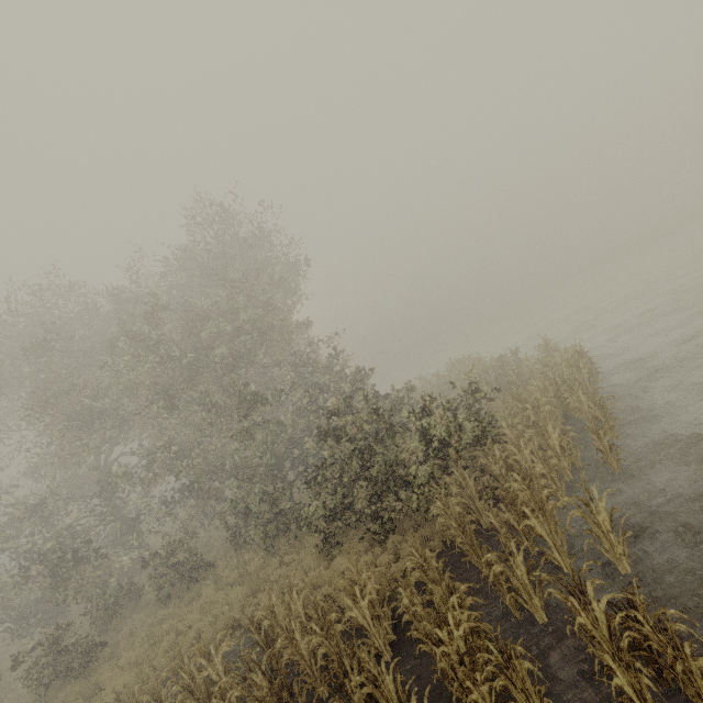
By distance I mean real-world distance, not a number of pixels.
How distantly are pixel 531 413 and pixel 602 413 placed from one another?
1.94 metres

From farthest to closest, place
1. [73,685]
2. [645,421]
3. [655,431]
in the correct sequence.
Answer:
[73,685]
[645,421]
[655,431]

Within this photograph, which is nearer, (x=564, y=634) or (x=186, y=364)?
(x=564, y=634)

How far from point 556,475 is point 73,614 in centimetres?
2672

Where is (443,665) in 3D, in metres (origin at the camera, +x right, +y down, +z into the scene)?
(1.41, 4.84, 5.42)

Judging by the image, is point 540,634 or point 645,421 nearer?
point 540,634

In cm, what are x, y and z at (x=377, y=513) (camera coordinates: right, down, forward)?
(84, 528, 1146)

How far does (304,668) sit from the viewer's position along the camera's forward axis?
7.11m

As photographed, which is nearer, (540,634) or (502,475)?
(540,634)

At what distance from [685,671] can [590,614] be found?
3.32 ft

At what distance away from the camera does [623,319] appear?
21.3 meters

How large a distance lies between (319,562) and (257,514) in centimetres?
579

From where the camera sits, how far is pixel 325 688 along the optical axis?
17.7 feet

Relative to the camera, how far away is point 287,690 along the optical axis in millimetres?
5906

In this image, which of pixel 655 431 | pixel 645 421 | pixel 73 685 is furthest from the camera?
pixel 73 685

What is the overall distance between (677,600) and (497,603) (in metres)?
2.99

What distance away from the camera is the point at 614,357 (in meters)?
16.3

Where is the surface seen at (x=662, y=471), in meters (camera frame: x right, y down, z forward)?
(7.36, 2.84, 8.31)

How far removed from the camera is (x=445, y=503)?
884 centimetres

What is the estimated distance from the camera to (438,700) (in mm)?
6035
